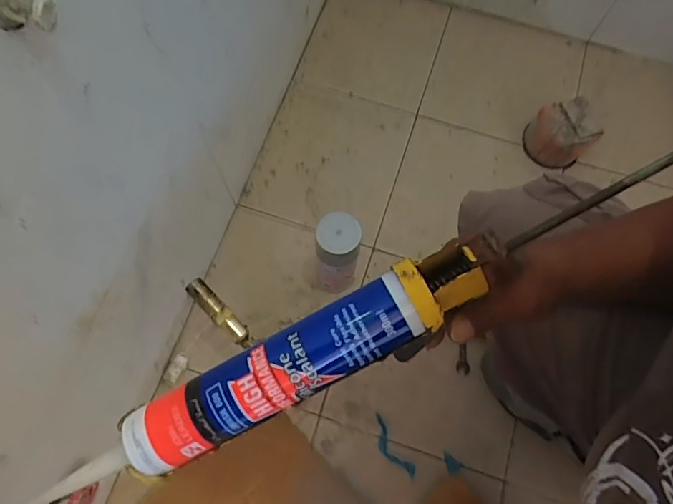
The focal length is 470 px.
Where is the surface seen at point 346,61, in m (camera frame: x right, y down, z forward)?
(0.024, -0.439, 1.083)

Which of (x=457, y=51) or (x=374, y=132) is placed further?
(x=457, y=51)

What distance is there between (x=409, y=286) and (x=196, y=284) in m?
0.328

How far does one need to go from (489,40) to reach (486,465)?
886 millimetres

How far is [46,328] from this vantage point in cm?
44.8

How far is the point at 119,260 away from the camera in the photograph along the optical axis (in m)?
0.535

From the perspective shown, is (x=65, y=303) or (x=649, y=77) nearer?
(x=65, y=303)

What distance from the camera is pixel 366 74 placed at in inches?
45.27

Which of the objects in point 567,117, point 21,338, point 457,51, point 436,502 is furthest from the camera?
point 457,51

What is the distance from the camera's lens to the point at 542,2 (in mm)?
997

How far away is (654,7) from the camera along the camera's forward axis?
38.33 inches

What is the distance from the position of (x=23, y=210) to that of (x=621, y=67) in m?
1.172

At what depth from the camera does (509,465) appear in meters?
0.735

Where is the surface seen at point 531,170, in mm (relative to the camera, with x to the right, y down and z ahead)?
(390, -164, 941)

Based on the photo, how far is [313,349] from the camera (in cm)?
31.1

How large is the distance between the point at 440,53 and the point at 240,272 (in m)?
0.673

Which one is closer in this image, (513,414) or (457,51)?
(513,414)

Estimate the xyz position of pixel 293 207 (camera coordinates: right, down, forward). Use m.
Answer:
(-0.080, -0.083, 0.889)

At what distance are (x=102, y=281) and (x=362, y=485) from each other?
0.497 metres

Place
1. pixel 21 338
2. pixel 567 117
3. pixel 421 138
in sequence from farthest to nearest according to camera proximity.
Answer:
pixel 421 138
pixel 567 117
pixel 21 338

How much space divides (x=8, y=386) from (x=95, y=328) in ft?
0.355

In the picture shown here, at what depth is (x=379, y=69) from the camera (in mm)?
1152

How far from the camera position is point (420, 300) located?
306mm
